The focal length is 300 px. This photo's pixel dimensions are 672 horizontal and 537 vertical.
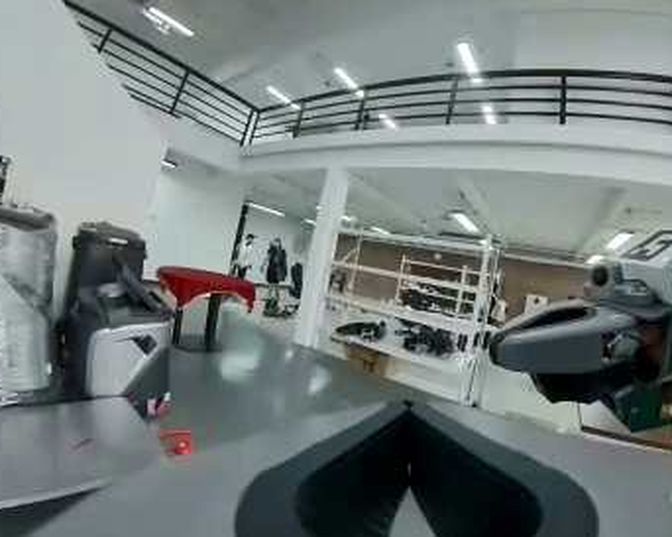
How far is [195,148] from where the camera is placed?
178.63 inches

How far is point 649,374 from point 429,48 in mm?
6496

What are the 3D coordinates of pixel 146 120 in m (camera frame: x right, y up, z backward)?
(-2.002, 1.460, -2.757)

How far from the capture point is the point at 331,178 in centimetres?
381.7

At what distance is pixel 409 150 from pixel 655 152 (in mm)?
2497

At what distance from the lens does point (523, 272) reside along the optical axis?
20.860ft

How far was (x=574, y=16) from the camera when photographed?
223.6 centimetres

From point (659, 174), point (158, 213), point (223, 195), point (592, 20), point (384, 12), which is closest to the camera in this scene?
point (659, 174)

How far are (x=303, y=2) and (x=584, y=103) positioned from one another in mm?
5627

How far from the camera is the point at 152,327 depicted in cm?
165.7

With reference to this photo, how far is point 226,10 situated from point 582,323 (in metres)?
8.20

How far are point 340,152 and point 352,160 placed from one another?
252 mm

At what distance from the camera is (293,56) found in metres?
5.33

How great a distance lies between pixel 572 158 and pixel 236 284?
11.352 feet

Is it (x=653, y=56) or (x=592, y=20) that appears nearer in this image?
(x=653, y=56)

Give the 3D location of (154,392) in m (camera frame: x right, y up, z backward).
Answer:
(-1.127, -0.736, -1.690)

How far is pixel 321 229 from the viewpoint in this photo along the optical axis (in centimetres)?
384.2

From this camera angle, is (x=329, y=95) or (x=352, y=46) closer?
(x=329, y=95)

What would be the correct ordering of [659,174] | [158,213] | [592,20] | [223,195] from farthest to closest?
[223,195], [158,213], [592,20], [659,174]

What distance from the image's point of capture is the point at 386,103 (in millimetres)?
3955

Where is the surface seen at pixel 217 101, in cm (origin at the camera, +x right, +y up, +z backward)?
(-227.4, 298.3, -504.3)

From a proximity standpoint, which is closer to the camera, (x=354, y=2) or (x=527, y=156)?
(x=527, y=156)

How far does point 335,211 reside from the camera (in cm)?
380.3
